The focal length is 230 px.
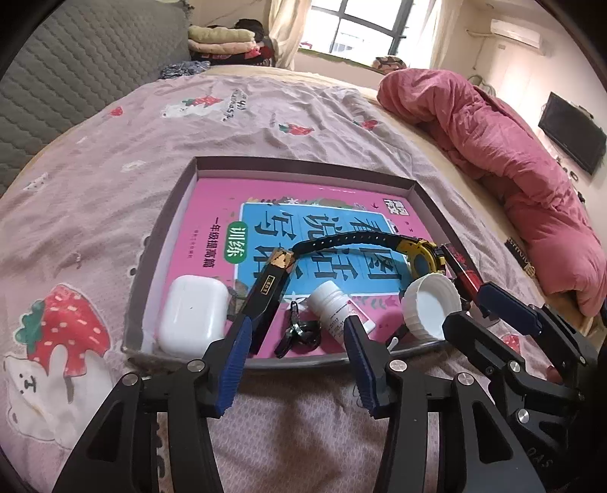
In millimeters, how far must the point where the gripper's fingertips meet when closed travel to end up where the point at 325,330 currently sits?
39

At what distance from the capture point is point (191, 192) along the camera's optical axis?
0.759 feet

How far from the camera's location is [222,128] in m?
0.356

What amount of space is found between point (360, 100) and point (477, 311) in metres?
0.686

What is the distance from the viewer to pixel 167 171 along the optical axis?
25.5 cm

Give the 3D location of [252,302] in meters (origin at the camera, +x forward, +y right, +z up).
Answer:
(0.146, -0.030, -0.027)

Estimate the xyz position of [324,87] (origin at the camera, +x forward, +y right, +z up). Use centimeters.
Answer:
(73.4, 9.6, 67.7)

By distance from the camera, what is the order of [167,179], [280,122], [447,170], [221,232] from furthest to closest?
[447,170] > [280,122] > [167,179] > [221,232]

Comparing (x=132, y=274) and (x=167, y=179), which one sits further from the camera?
(x=167, y=179)

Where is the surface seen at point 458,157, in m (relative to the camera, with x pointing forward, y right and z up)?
(0.589, 0.527, 0.340)

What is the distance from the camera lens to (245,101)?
1.568 feet

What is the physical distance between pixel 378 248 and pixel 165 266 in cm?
20.0

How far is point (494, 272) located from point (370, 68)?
2.998m

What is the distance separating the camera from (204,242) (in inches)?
7.71

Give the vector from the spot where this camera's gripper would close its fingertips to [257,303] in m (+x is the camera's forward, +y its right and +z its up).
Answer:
(0.016, -0.027, 0.007)

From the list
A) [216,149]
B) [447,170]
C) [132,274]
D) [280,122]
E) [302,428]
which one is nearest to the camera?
[302,428]

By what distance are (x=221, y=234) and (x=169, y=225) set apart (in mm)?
50

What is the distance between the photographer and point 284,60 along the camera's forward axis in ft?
5.558

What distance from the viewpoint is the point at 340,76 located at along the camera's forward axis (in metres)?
2.111

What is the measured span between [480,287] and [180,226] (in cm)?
26.5

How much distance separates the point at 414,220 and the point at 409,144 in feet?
0.974

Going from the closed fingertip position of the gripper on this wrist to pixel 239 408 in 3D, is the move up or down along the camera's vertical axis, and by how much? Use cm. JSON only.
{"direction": "down", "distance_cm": 5.9}

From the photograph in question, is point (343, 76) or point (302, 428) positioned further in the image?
point (343, 76)

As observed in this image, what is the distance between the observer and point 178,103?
43.3 cm

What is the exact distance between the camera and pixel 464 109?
20.34 inches

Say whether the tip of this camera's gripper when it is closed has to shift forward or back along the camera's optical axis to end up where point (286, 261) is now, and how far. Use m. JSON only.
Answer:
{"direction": "forward", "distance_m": 0.042}

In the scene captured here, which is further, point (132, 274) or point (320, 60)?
point (320, 60)
